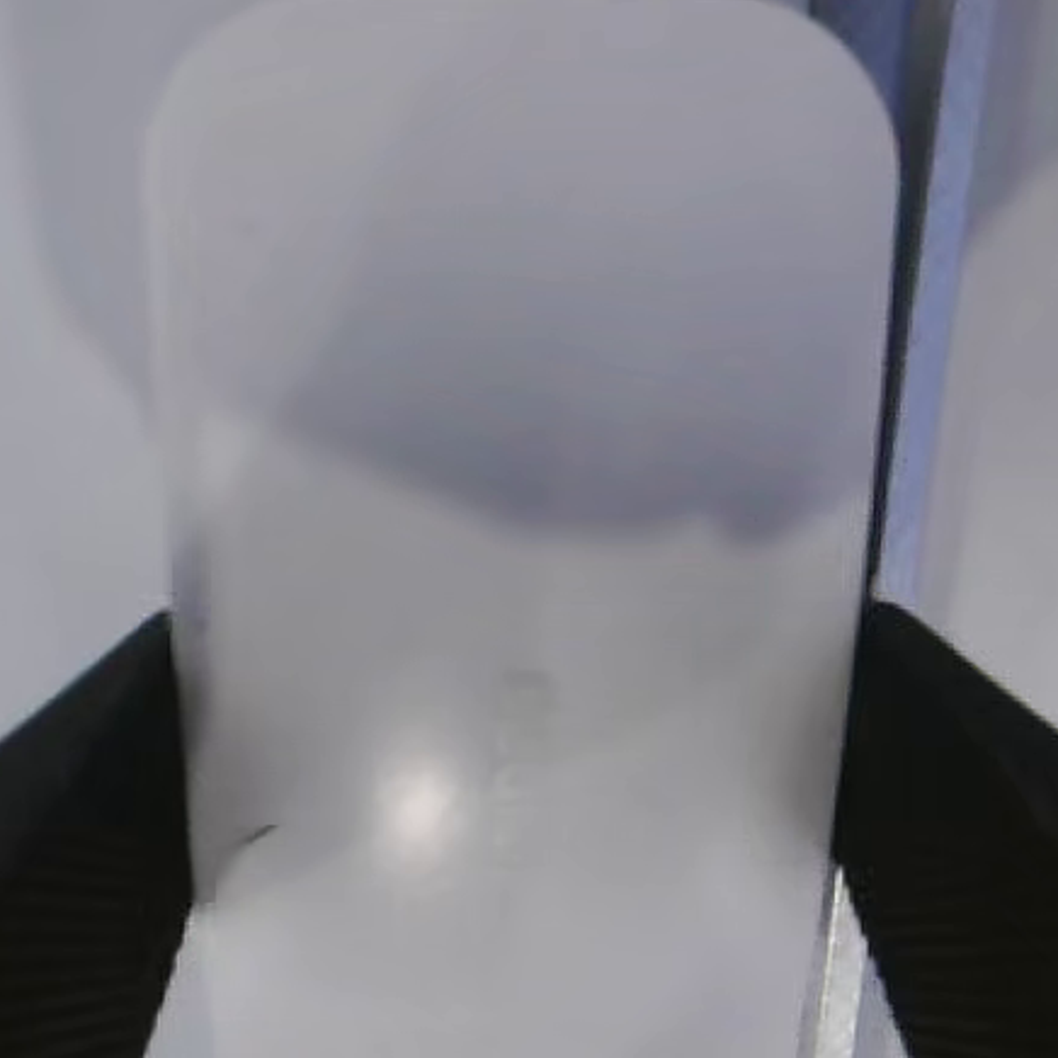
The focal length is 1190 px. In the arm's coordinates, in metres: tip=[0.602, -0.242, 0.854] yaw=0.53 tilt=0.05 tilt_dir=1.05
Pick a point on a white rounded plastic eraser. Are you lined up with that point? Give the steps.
White rounded plastic eraser: at (522, 525)
Going straight down, the gripper lands at: (520, 680)
Offset right in the image ≈ -0.001 m
Offset up in the image ≈ 0.026 m
Image right, in the arm's axes = (cos(yaw), sin(yaw)) = (cos(0.53), sin(0.53)) = (0.863, 0.506)
Image up, in the arm's axes = (-sin(yaw), cos(yaw)) = (-0.506, 0.863)
Move = offset right · image right + offset up · image up = -0.001 · (0.863, 0.506) + 0.026 · (-0.506, 0.863) = (-0.014, 0.022) m
Goal = tip + move = (0.602, -0.242) + (-0.014, 0.022) = (0.588, -0.220) m
Distance to move = √((-0.014)² + 0.022²) = 0.026 m
Lined up (within 0.02 m)? 0.026 ≥ 0.02, so no
